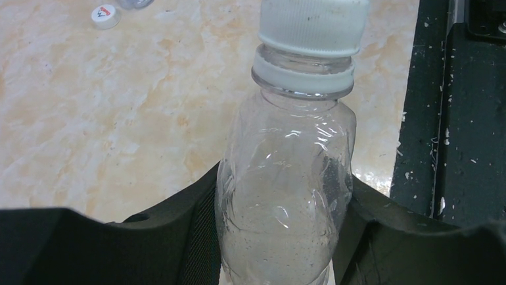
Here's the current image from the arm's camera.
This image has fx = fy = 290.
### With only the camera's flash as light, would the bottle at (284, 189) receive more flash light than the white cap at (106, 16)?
yes

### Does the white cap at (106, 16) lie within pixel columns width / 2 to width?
no

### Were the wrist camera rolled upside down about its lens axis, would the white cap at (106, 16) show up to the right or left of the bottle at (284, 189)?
right

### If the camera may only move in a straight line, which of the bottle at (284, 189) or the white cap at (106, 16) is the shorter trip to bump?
the bottle

